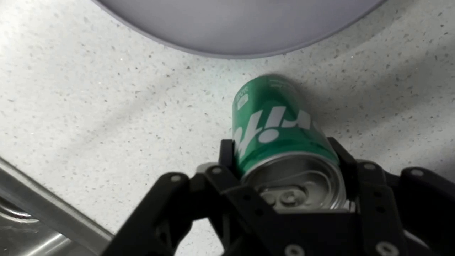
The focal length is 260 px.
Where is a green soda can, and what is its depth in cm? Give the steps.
Location: (286, 158)
Endpoints: (234, 154), (326, 137)
Size in the image = sqrt((326 - 234)^2 + (154 - 137)^2) = 94 px
Actual size: about 5.0 cm
Distance from the camera = focal length * actual size / size in the image = 260 * 5.0 / 94 = 13.8 cm
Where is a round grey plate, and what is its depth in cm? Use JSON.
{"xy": [221, 28], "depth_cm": 18.4}
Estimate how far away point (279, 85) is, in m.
0.18
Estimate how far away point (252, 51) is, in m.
0.19
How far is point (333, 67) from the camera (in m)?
0.20
